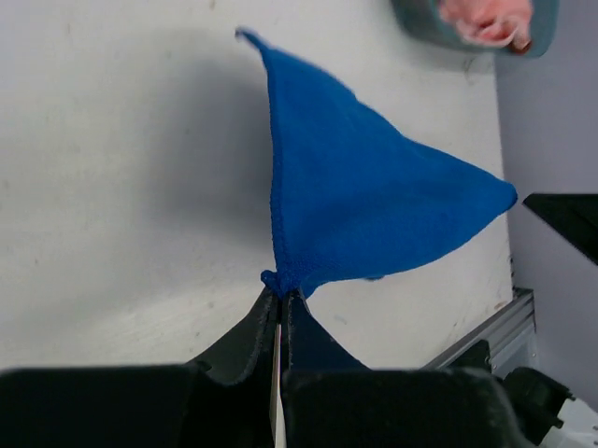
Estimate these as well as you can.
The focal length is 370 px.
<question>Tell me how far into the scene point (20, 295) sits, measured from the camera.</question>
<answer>0.262 m</answer>
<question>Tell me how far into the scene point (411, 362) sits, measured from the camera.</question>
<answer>0.534 m</answer>
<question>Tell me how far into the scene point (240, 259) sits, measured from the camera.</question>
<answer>0.365 m</answer>
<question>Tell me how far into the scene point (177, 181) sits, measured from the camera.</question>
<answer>0.326 m</answer>
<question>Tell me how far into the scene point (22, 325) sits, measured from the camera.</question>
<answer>0.263 m</answer>
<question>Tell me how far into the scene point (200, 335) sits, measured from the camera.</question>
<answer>0.343 m</answer>
